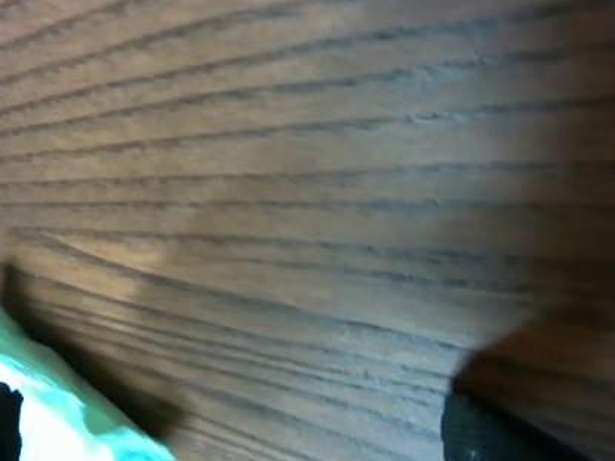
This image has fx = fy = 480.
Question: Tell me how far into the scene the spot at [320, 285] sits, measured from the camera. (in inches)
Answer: 4.1

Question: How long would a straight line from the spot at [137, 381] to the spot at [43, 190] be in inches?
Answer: 2.4

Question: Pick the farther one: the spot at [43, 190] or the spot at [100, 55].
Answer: spot at [43, 190]

